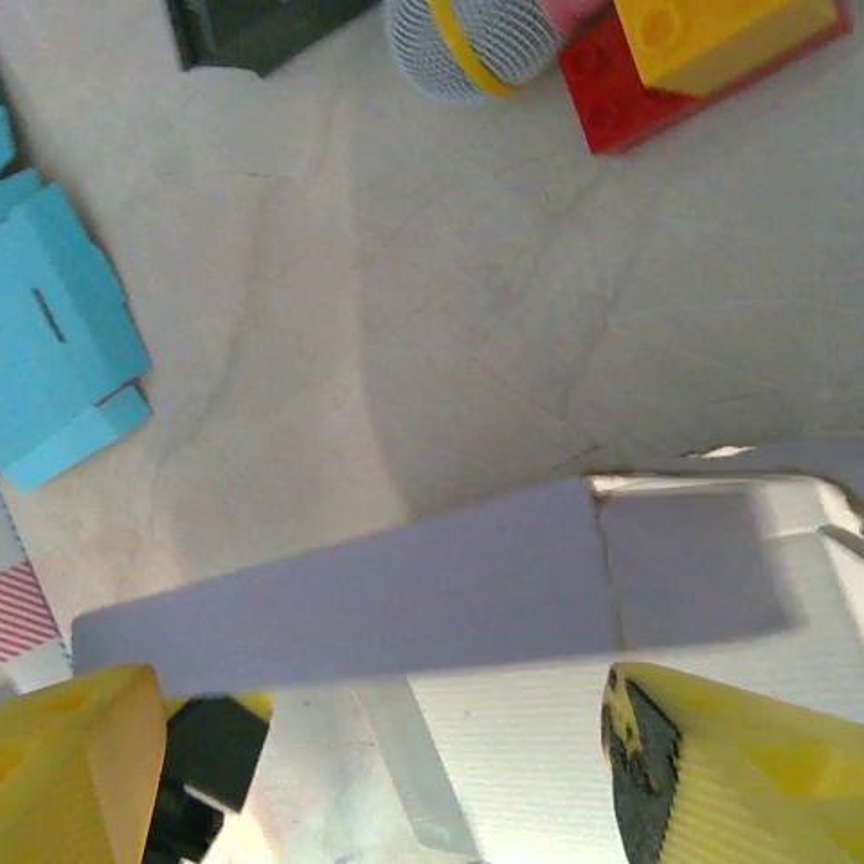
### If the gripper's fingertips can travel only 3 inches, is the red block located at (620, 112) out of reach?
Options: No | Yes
Yes

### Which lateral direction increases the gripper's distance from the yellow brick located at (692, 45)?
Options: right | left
left

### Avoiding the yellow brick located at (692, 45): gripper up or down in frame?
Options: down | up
down

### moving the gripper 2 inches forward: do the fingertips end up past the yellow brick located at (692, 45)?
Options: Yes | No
No

